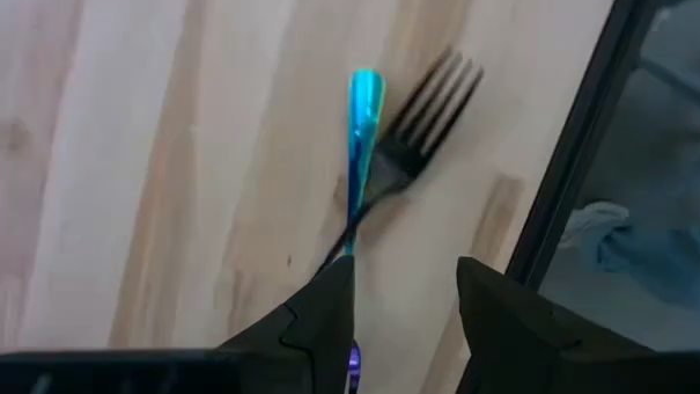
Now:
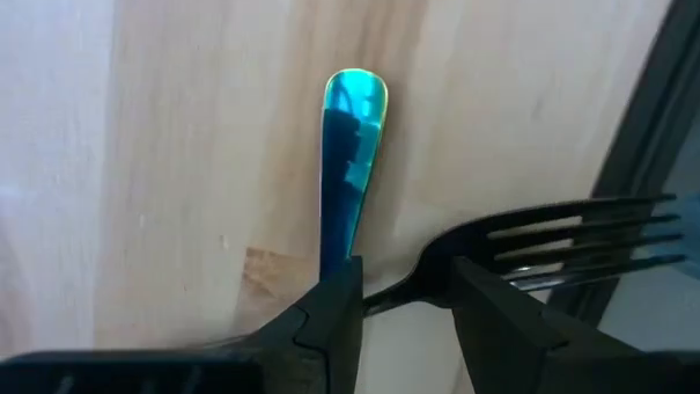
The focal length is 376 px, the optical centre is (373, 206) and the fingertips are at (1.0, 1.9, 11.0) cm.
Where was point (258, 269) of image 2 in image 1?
[343, 191]
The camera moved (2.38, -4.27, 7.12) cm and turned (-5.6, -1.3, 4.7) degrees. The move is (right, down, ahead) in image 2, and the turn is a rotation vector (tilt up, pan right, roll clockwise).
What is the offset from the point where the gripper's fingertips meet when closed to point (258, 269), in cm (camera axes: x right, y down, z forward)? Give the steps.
In image 1: (343, 191)
Lens distortion: small
Corrected for the turn = (343, 191) rotated by (5.6, 1.3, -4.7) degrees = (349, 156)
Disparity in y = 156 - 269 = -113 px
Pixels from centre = 156 - 206 = -50 px
Depth = (focal length * move down - pixels from centre * move ahead) / disparity = (376 * (-4.27) - (-50) * 7.12) / (-113) = (-1605.52 - (-356)) / (-113) = -1249.52 / (-113) = 11.1 cm
Right of the camera = (x - centre x) * depth / focal length = (258 - 373) * 11.1 / 376 = -3.4 cm
Down from the camera = (y - centre y) * depth / focal length = (269 - 206) * 11.1 / 376 = 1.9 cm
From the fingertips = (right, down, depth) - fingertips = (-3.4, 1.9, 11.1) - (1.0, 1.9, 11.0) = (-4.4, 0.0, 0.1) cm
Between the fingers? maybe
